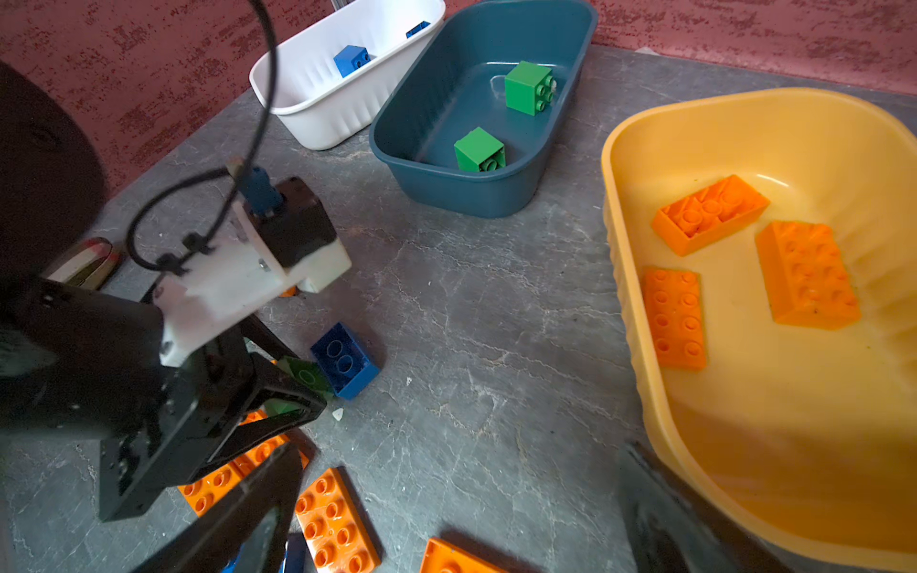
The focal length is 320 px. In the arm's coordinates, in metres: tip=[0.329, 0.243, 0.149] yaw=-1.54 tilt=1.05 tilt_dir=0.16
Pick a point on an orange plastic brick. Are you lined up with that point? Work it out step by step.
Orange plastic brick: pixel (724, 207)
Where the gripper would land if lowered vertically: (497, 481)
Offset right in the image ≈ 0.181 m
Offset up in the image ≈ 0.157 m
Image right, in the arm's axes = (cos(yaw), sin(yaw)) = (cos(-1.54), sin(-1.54)) = (0.031, -1.000)
Image up, in the arm's axes = (-sin(yaw), cos(yaw)) = (1.000, 0.031)
Move = offset right * image right + offset up * image up = 0.181 * (0.031, -1.000) + 0.157 * (1.000, 0.031) = (0.163, -0.176) m
Goal = tip + move = (0.329, 0.243) + (0.163, -0.176) = (0.492, 0.067) m
Distance to move = sqrt(0.163^2 + (-0.176)^2) = 0.240 m
Lined up (within 0.02 m)? 0.240 >= 0.02, so no
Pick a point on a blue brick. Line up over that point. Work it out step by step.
Blue brick: pixel (345, 363)
Where the gripper would land if lowered vertically: (497, 481)
Offset right in the image ≈ -0.109 m
Offset up in the image ≈ 0.075 m
Image right, in the arm's axes = (cos(yaw), sin(yaw)) = (cos(-1.54), sin(-1.54)) = (0.031, -1.000)
Image up, in the arm's axes = (-sin(yaw), cos(yaw)) = (1.000, 0.031)
Move = offset right * image right + offset up * image up = -0.109 * (0.031, -1.000) + 0.075 * (1.000, 0.031) = (0.072, 0.111) m
Goal = tip + move = (0.329, 0.243) + (0.072, 0.111) = (0.401, 0.354) m
Distance to move = sqrt(0.072^2 + 0.111^2) = 0.132 m
Lined up to begin with (within 0.02 m)? 0.132 >= 0.02, so no
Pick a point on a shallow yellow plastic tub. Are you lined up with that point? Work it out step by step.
Shallow yellow plastic tub: pixel (784, 430)
Where the gripper would land if lowered vertically: (497, 481)
Offset right in the image ≈ 0.167 m
Offset up in the image ≈ 0.020 m
Image right, in the arm's axes = (cos(yaw), sin(yaw)) = (cos(-1.54), sin(-1.54)) = (0.031, -1.000)
Image up, in the arm's axes = (-sin(yaw), cos(yaw)) = (1.000, 0.031)
Move = offset right * image right + offset up * image up = 0.167 * (0.031, -1.000) + 0.020 * (1.000, 0.031) = (0.025, -0.166) m
Goal = tip + move = (0.329, 0.243) + (0.025, -0.166) = (0.354, 0.077) m
Distance to move = sqrt(0.025^2 + (-0.166)^2) = 0.168 m
Lined up (within 0.02 m)? 0.168 >= 0.02, so no
